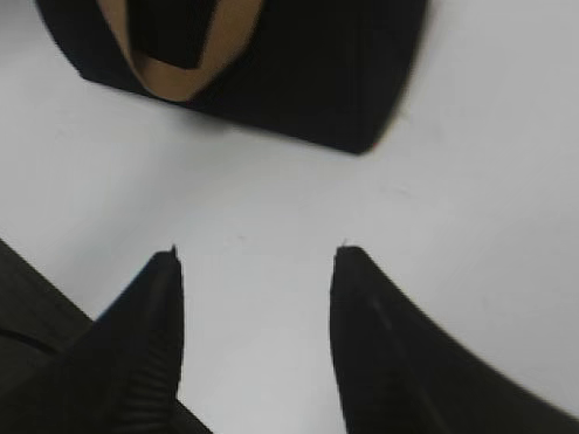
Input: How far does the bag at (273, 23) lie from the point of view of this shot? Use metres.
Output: 0.332 m
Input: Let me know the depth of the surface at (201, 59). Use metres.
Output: 0.367 m
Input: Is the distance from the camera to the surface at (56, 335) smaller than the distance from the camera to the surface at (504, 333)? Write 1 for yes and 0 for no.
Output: 0
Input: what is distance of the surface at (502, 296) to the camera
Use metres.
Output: 0.372 m
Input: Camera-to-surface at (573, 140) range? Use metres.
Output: 0.413 m
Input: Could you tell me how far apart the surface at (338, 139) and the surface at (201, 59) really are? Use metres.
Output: 0.110 m
